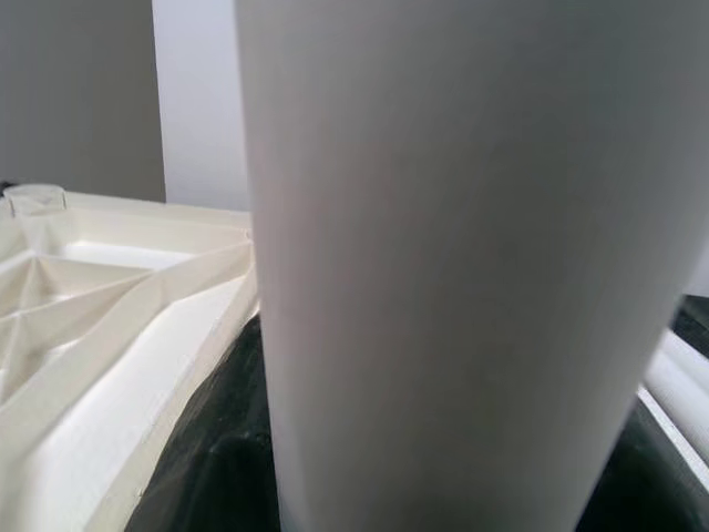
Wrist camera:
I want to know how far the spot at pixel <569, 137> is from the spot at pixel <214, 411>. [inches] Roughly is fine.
2
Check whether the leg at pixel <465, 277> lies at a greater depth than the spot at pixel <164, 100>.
No.
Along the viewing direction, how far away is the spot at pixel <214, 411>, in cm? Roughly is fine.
6
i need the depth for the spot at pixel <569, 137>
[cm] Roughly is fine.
4
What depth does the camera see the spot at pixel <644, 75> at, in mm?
40
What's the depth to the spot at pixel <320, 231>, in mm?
48
